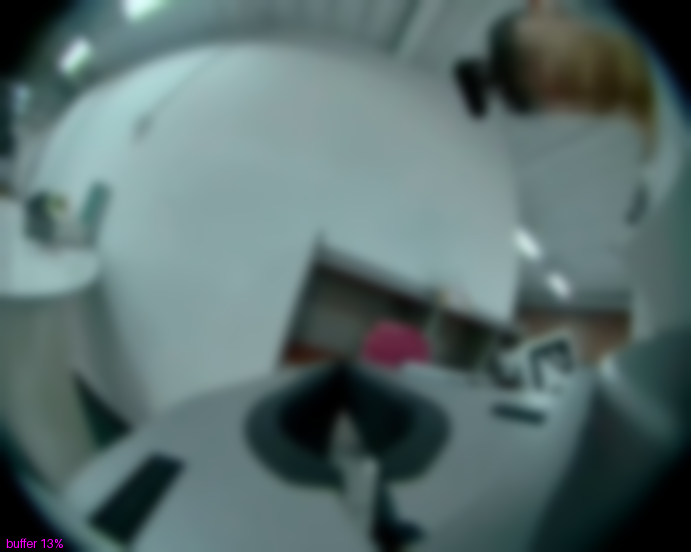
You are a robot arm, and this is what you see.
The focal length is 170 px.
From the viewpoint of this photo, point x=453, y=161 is 59.5 centimeters away.
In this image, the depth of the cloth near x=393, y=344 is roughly 18.8 centimeters.
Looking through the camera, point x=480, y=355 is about 46.0 centimeters away.
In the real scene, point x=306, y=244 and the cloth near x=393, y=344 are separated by 34.5 centimeters, point to point.
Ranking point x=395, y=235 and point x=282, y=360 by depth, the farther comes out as point x=395, y=235.
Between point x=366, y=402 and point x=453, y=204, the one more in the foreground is point x=366, y=402.
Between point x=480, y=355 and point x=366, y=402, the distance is 63.4 centimeters.
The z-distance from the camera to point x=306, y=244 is 44.4 centimeters.
